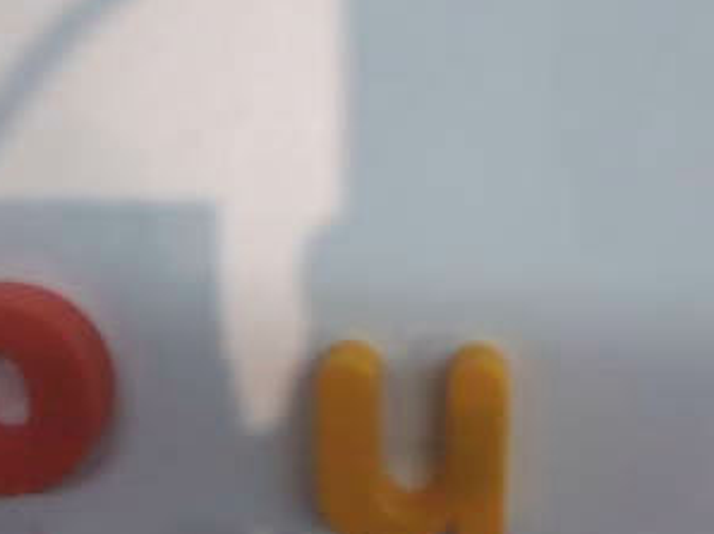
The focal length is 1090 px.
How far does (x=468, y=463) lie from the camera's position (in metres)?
0.126

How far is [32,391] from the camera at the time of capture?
12.9cm

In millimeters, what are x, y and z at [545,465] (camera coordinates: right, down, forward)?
(22, 24, 131)

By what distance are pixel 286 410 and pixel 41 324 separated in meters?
0.029

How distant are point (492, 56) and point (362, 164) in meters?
0.019

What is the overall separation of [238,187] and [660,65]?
4.9cm

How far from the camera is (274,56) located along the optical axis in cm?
11.9

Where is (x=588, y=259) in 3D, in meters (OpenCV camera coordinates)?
(0.026, -0.001, 0.122)

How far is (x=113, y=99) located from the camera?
4.83 inches

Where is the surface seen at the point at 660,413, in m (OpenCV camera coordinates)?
(0.036, 0.017, 0.127)

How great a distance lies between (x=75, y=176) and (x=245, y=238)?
0.020 metres

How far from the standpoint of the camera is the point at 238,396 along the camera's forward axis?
0.132 meters

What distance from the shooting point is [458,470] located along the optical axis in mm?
126

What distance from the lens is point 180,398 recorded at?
0.133 m

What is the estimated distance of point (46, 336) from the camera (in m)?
0.127

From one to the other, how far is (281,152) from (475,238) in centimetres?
2.4

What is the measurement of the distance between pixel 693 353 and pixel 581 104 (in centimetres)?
3.2

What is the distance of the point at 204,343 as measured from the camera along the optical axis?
13.0 centimetres
